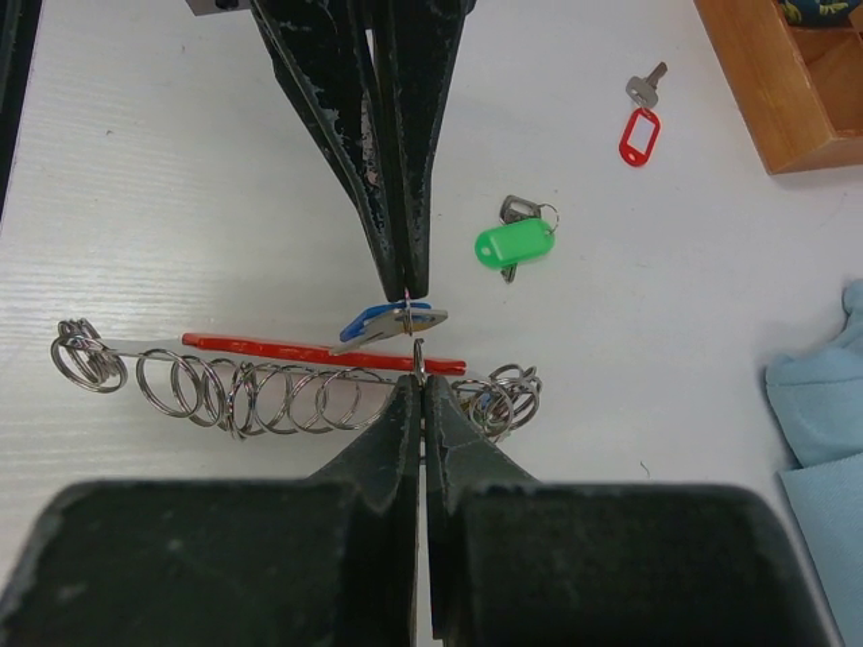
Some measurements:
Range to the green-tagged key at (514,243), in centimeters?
28.3 centimeters
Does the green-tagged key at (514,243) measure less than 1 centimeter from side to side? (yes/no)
No
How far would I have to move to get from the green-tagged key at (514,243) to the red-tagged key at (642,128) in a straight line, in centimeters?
14.9 centimeters
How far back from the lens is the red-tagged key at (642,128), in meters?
0.352 meters
